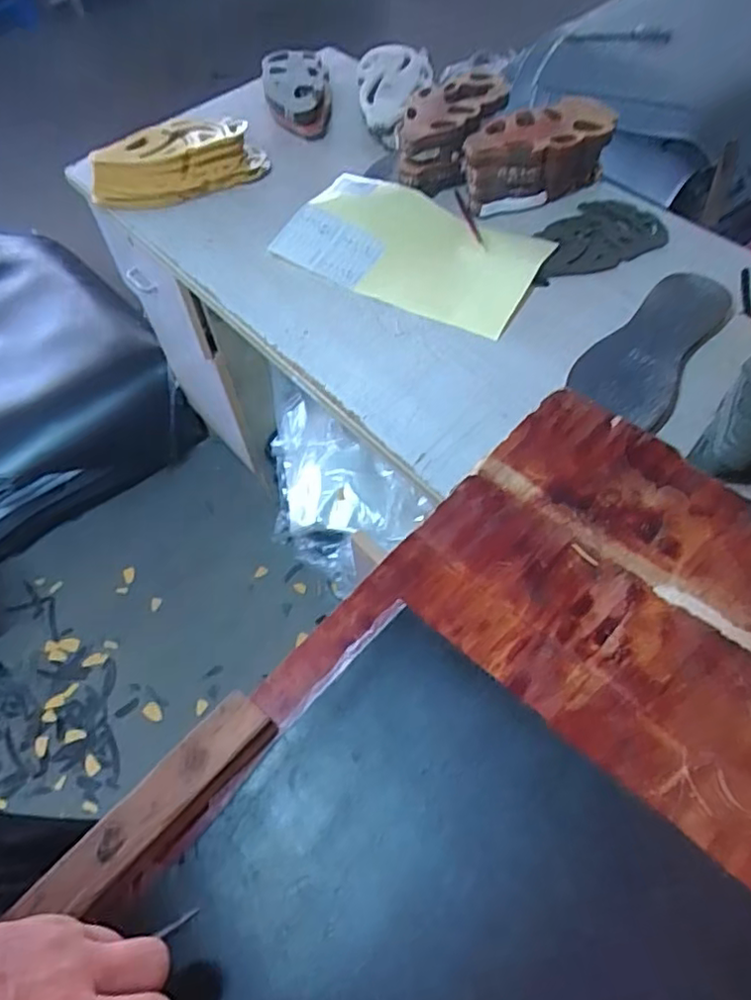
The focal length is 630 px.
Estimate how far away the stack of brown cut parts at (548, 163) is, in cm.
88.7
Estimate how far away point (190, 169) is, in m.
0.946
